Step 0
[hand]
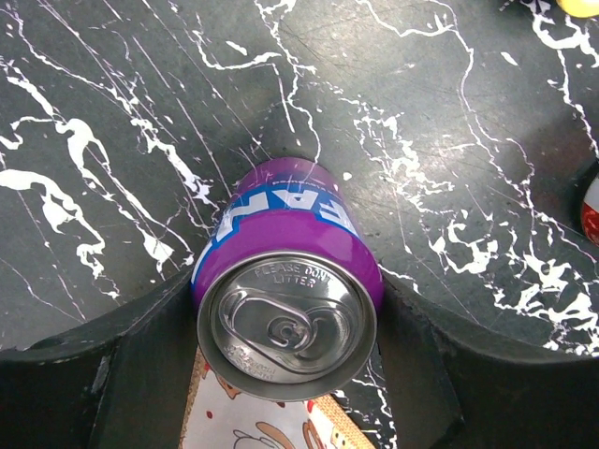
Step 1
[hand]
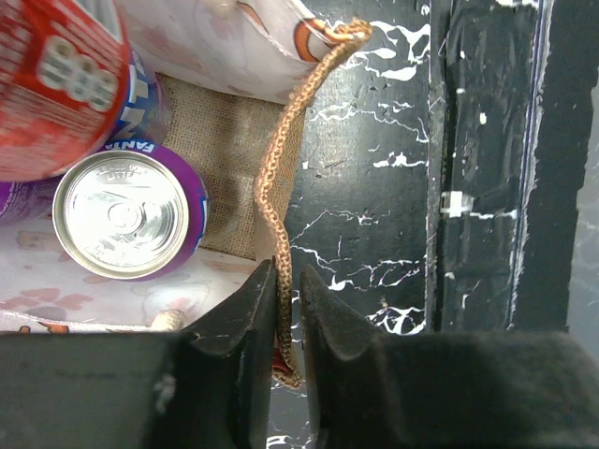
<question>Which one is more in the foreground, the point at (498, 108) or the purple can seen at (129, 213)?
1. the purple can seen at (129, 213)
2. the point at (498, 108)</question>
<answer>1.</answer>
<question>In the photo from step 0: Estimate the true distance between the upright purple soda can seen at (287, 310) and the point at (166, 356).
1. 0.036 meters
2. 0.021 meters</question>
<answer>1.</answer>
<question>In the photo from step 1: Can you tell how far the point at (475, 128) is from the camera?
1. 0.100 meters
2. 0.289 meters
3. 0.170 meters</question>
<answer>2.</answer>
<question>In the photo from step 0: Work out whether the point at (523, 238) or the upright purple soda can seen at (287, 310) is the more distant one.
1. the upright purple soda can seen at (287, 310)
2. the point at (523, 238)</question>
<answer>2.</answer>
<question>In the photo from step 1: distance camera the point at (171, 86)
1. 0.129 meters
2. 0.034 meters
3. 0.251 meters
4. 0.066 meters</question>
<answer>3.</answer>
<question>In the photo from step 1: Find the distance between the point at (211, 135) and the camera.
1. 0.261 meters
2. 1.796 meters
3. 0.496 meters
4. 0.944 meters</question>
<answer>1.</answer>
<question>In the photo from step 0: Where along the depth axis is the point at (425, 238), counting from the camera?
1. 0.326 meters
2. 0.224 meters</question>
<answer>2.</answer>
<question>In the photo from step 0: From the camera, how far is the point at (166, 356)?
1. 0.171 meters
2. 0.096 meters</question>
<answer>2.</answer>
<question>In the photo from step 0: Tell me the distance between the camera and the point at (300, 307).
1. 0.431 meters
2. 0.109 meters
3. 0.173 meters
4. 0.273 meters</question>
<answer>2.</answer>
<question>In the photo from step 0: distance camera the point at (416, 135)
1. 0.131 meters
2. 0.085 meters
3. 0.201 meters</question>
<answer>3.</answer>
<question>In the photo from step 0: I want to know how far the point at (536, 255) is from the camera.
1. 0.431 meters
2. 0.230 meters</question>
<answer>2.</answer>
